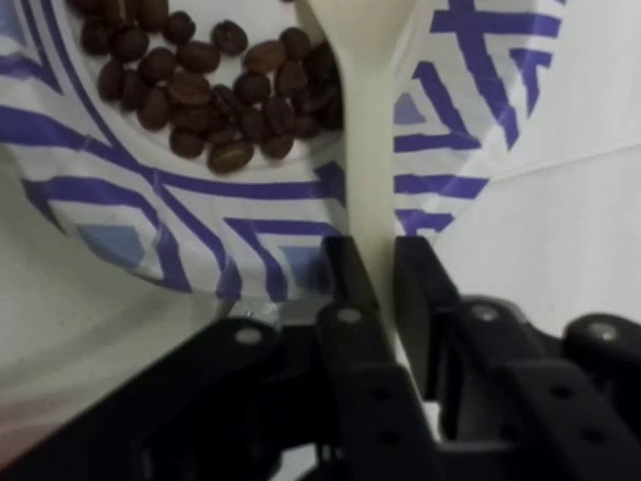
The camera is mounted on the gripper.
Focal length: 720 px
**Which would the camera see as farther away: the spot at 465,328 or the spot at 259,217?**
Looks like the spot at 259,217.

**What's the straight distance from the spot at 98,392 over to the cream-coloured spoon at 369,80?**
They're about 0.111 m apart.

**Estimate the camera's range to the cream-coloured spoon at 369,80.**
About 0.180 m from the camera.

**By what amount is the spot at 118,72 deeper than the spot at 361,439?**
Looks like 0.081 m.

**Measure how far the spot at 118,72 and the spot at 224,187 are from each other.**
The distance is about 0.041 m.

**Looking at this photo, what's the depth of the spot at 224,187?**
The depth is 0.189 m.

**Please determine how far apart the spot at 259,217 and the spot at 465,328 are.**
Straight line: 0.072 m.

